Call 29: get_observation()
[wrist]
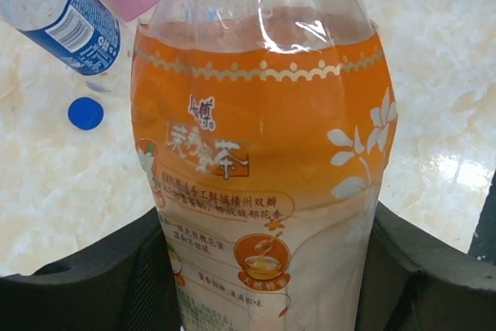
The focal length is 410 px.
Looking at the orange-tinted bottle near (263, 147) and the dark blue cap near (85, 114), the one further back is the dark blue cap.
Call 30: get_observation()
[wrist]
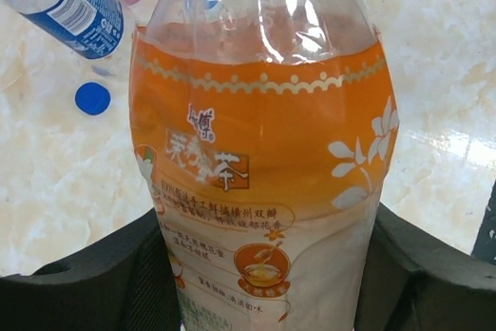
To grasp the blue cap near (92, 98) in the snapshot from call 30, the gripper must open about 3.1 centimeters.
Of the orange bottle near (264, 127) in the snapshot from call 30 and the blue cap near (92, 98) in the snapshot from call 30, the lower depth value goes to the orange bottle.
